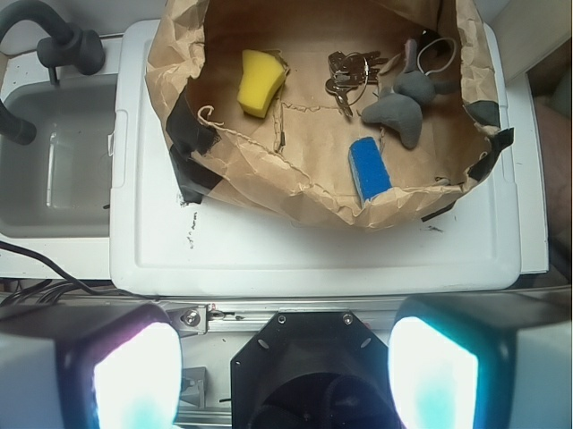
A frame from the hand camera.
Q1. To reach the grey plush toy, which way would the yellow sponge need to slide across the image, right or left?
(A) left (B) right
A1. (B) right

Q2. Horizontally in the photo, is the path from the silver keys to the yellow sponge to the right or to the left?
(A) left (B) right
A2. (A) left

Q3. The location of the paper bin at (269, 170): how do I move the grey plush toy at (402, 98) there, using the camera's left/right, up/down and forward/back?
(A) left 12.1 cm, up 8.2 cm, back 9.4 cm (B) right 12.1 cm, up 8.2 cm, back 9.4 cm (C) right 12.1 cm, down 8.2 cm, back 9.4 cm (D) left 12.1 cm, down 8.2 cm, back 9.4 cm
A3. (D) left 12.1 cm, down 8.2 cm, back 9.4 cm

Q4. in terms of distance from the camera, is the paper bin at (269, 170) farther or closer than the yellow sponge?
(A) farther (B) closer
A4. (B) closer

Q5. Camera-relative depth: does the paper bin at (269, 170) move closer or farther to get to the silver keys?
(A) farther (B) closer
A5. (A) farther

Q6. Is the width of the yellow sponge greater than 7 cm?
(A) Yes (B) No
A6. (B) No

